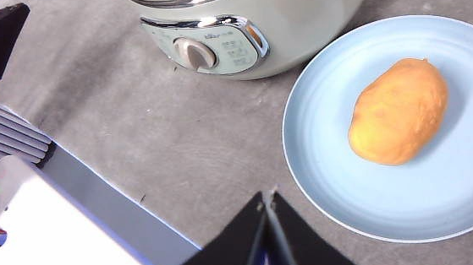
Operator: Suppose a sheet of paper hides the photo's left half. Would most of the smooth golden-brown potato be hidden? Format: JSON
Robot: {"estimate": "no"}
Operator: Suppose a half-photo thumbnail must include the smooth golden-brown potato. Which half, right or left, should it show? Format: JSON
Robot: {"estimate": "right"}
